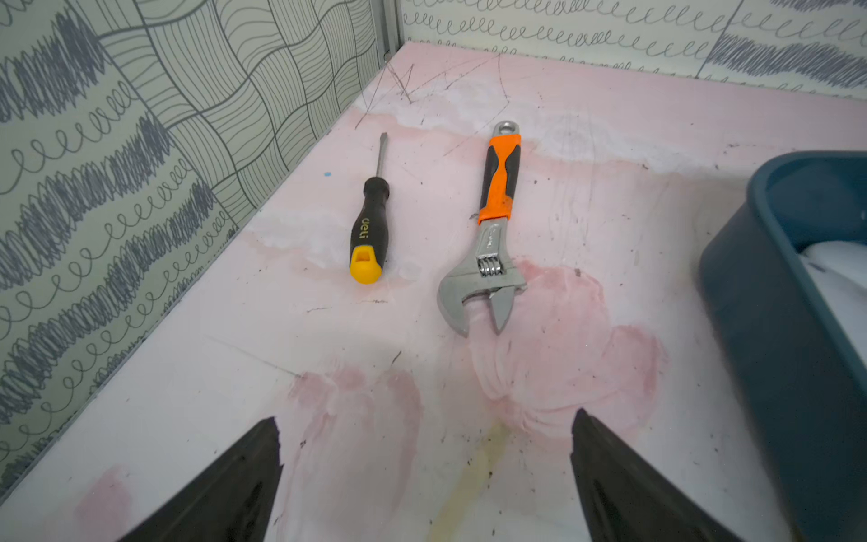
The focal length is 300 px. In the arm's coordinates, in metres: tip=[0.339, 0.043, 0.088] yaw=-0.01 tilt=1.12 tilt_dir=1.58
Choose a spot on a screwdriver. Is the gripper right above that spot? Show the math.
Screwdriver: at (369, 235)
Where the gripper would land: (433, 465)
Gap right in the image ≈ -0.040 m
Gap up in the image ≈ 0.119 m
Image right, in the arm's axes = (cos(yaw), sin(yaw)) = (cos(-0.01), sin(-0.01)) = (1.000, -0.010)
Image up, in the arm's axes = (-sin(yaw), cos(yaw)) = (0.010, 1.000)
Move = gap right × image right + gap up × image up = -0.040 × (1.000, -0.010) + 0.119 × (0.010, 1.000) = (-0.039, 0.119) m
Goal = tip + move = (0.339, 0.043) + (-0.039, 0.119) = (0.300, 0.162) m
Distance to move = √((-0.039)² + 0.119²) = 0.125 m
Lined up (within 0.02 m)? 0.125 ≥ 0.02, so no
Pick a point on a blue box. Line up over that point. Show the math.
Blue box: at (788, 329)
Where the gripper would land: (433, 465)
Gap right in the image ≈ 0.156 m
Gap up in the image ≈ 0.040 m
Image right, in the arm's axes = (cos(yaw), sin(yaw)) = (cos(-0.01), sin(-0.01)) = (1.000, -0.010)
Image up, in the arm's axes = (-sin(yaw), cos(yaw)) = (0.010, 1.000)
Move = gap right × image right + gap up × image up = 0.156 × (1.000, -0.010) + 0.040 × (0.010, 1.000) = (0.156, 0.038) m
Goal = tip + move = (0.339, 0.043) + (0.156, 0.038) = (0.495, 0.081) m
Distance to move = √(0.156² + 0.038²) = 0.161 m
Lined up to begin with (within 0.02 m)? 0.161 ≥ 0.02, so no
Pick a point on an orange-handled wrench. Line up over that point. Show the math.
Orange-handled wrench: at (492, 235)
Where the gripper would land: (433, 465)
Gap right in the image ≈ 0.044 m
Gap up in the image ≈ 0.127 m
Image right, in the arm's axes = (cos(yaw), sin(yaw)) = (cos(-0.01), sin(-0.01)) = (1.000, -0.010)
Image up, in the arm's axes = (-sin(yaw), cos(yaw)) = (0.010, 1.000)
Move = gap right × image right + gap up × image up = 0.044 × (1.000, -0.010) + 0.127 × (0.010, 1.000) = (0.045, 0.127) m
Goal = tip + move = (0.339, 0.043) + (0.045, 0.127) = (0.384, 0.170) m
Distance to move = √(0.045² + 0.127²) = 0.135 m
Lined up to begin with (within 0.02 m)? 0.135 ≥ 0.02, so no
